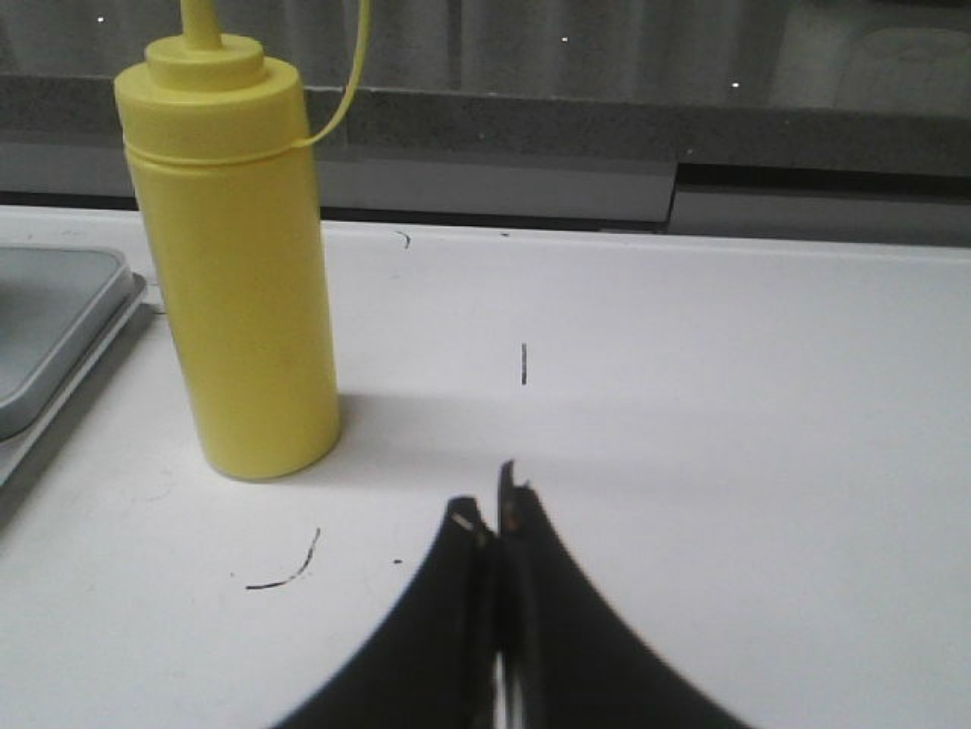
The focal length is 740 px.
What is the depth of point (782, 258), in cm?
49.2
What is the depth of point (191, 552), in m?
0.29
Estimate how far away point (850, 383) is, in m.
0.38
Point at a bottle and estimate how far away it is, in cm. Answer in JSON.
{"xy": [210, 110], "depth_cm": 23.9}
